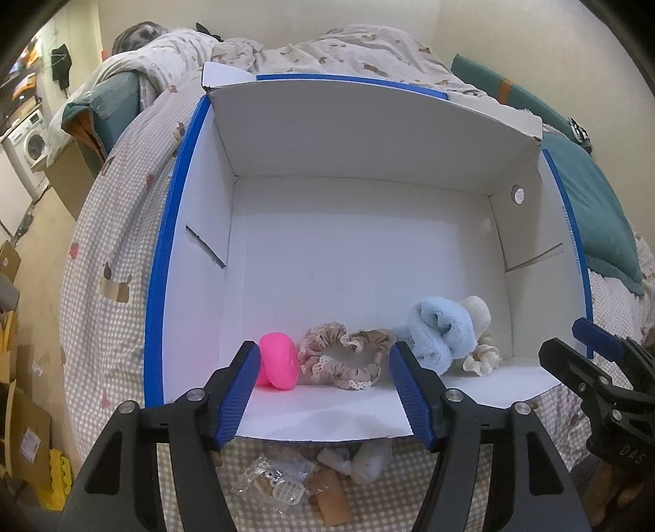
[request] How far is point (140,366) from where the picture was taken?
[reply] Roughly 0.187 metres from the viewpoint.
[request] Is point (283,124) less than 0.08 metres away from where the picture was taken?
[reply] no
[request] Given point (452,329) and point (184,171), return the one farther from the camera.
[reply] It's point (452,329).
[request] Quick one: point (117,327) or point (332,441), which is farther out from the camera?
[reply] That's point (117,327).
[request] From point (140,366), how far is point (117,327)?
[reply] Roughly 0.060 metres in a straight line.
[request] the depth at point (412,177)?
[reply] Point (412,177) sits about 0.262 metres away.
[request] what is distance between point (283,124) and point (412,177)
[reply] It's about 0.156 metres.
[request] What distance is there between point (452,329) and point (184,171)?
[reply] ~0.208 metres
